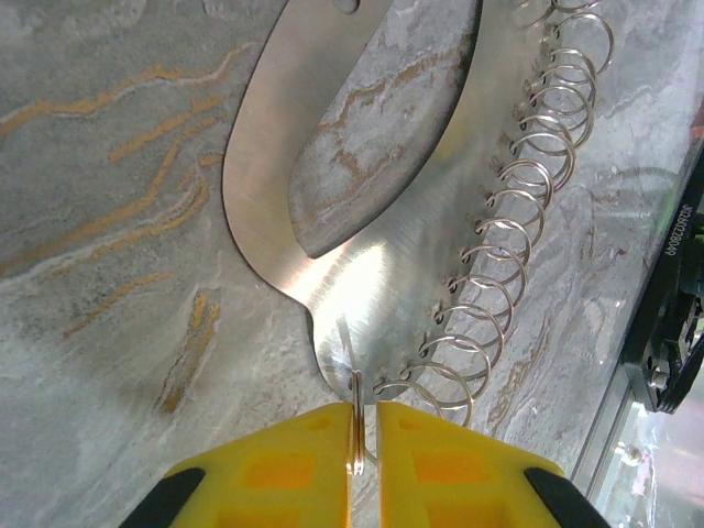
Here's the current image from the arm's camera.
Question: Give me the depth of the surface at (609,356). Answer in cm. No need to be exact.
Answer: 23 centimeters

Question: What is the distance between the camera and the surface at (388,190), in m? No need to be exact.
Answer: 0.11 meters

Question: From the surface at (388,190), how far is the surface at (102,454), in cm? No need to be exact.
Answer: 8 centimeters

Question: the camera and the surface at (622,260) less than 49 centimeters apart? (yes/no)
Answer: yes

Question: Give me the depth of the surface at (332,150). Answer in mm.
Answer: 96 millimeters

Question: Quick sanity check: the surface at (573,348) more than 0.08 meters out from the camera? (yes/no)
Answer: yes

